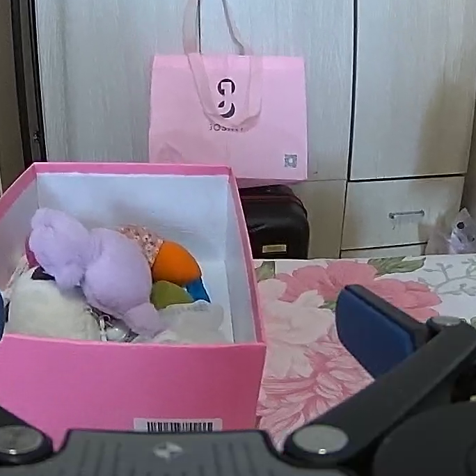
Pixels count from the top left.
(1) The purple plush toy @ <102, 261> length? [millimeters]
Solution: 99 millimeters.
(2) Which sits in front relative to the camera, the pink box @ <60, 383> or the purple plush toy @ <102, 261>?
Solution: The pink box.
